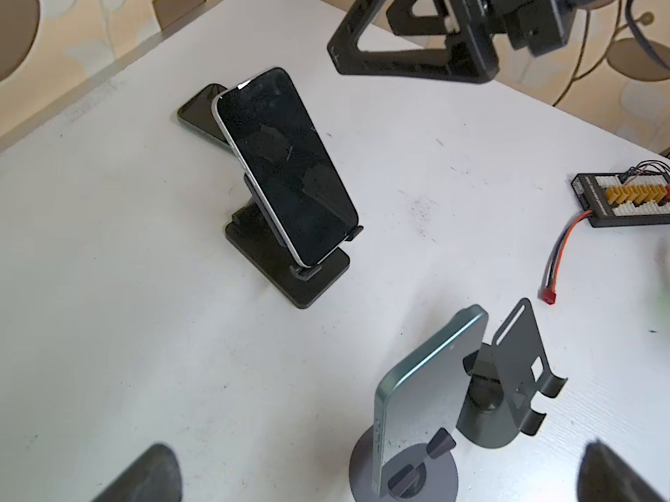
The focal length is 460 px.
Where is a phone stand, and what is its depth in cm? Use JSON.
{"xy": [503, 356], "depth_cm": 33.0}
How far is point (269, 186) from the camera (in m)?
0.355
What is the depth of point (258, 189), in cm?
35.1
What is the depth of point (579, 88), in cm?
70.9
